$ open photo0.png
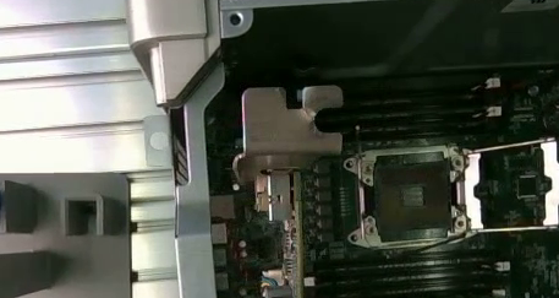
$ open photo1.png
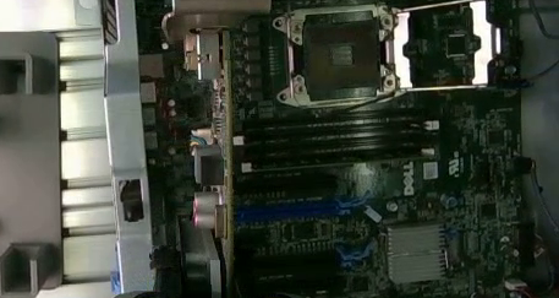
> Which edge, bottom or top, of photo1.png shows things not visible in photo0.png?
Bottom.
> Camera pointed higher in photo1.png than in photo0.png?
No.
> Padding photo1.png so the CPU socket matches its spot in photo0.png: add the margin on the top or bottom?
Top.
